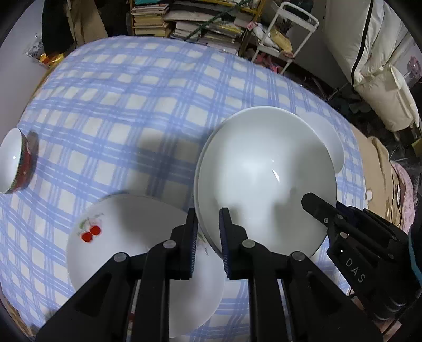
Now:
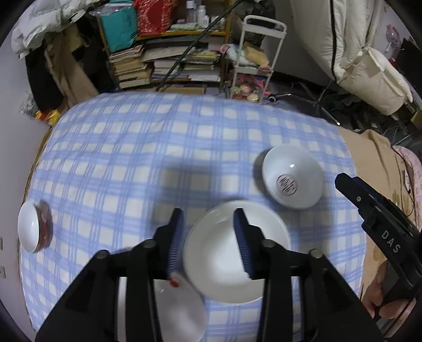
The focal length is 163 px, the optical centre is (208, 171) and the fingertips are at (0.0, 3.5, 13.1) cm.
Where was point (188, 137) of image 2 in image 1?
[220, 83]
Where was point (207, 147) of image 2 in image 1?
[238, 97]
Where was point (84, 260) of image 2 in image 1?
[68, 204]
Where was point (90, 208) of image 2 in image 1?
[91, 138]
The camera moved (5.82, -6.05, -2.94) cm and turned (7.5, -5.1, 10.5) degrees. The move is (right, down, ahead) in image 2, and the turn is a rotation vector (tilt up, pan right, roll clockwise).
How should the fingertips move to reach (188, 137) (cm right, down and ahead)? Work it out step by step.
Match in image 1: (220, 83)
Lens distortion: significant, but it mostly cancels in the depth
Without the rotation = (220, 83) rotated by (-7.5, 5.1, -10.5) degrees = (220, 106)
Shift in x = 220 - 188 = 32 px
Pixels from centre = 220 - 208 = 12 px
Depth = (focal length * move right - pixels from centre * move ahead) / shift = (163 * 5.82 - 12 * (-2.94)) / 32 = (948.66 - (-35.28)) / 32 = 983.94 / 32 = 30.7 cm
Right of the camera = (x - centre x) * depth / focal length = (188 - 208) * 30.7 / 163 = -3.8 cm
Down from the camera = (y - centre y) * depth / focal length = (137 - 171) * 30.7 / 163 = -6.4 cm
Offset = (right, down, depth) - fingertips = (-3.8, -6.4, 30.7) - (0.0, 3.5, 13.1) = (-3.8, -9.9, 17.6) cm
Between the fingers? no
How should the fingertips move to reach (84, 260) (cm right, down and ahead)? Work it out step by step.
Match in image 1: (68, 204)
Lens distortion: too large to triangulate
Depth: about 19.4 cm
Right of the camera: about -22.3 cm
Down from the camera: about 16.0 cm
Offset = (right, down, depth) - fingertips = (-22.3, 16.0, 19.4) - (0.0, 3.5, 13.1) = (-22.3, 12.5, 6.3) cm
Between the fingers? no
